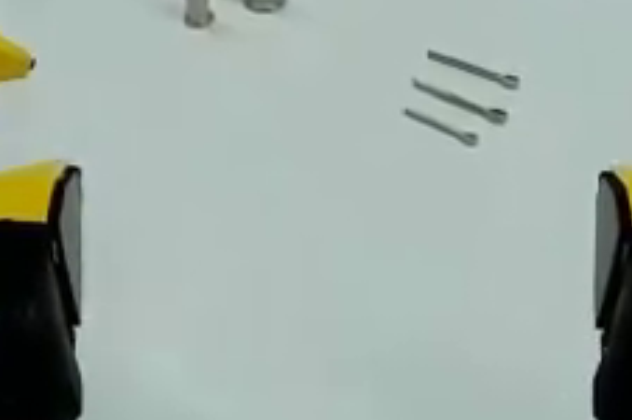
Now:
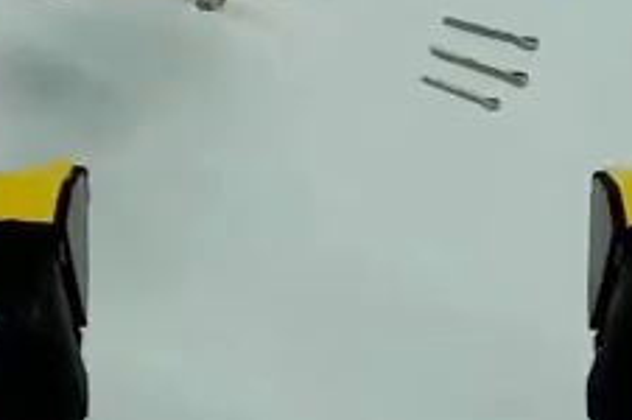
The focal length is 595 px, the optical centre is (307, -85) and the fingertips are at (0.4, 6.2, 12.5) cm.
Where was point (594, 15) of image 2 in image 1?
[577, 56]
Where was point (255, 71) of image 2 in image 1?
[242, 90]
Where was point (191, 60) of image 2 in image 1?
[180, 75]
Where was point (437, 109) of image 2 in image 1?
[418, 140]
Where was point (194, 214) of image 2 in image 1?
[180, 226]
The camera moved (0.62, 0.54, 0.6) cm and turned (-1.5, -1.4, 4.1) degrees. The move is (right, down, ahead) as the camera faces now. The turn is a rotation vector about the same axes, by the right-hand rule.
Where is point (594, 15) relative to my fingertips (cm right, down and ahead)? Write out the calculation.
Same point in image 1: (577, 56)
Lens distortion: too large to triangulate
Depth by eye ≈ 28.9 cm
Right of the camera ≈ 15.4 cm
Down from the camera ≈ 5.3 cm
Offset = (right, down, depth) - fingertips = (15.4, 5.3, 28.9) - (0.4, 6.2, 12.5) = (15.0, -0.9, 16.4) cm
Between the fingers? no
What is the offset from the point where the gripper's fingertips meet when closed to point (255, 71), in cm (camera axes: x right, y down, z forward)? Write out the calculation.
Same point in image 1: (242, 90)
Lens distortion: small
Corrected for the turn = (242, 90) rotated by (1.5, 1.4, -4.1) degrees = (269, 76)
Parallax in x = 269 - 255 = 14 px
Pixels from centre = 269 - 307 = -38 px
Depth = (focal length · move right - pixels from centre · move ahead) / parallax = (595 · 0.62 - (-38) · 0.6) / 14 = (368.9 - (-22.8)) / 14 = 391.7 / 14 = 28.0 cm
Right of the camera ≈ -2.5 cm
Down from the camera ≈ 7.5 cm
Offset = (right, down, depth) - fingertips = (-2.5, 7.5, 28.0) - (0.4, 6.2, 12.5) = (-2.9, 1.3, 15.5) cm
Between the fingers? no
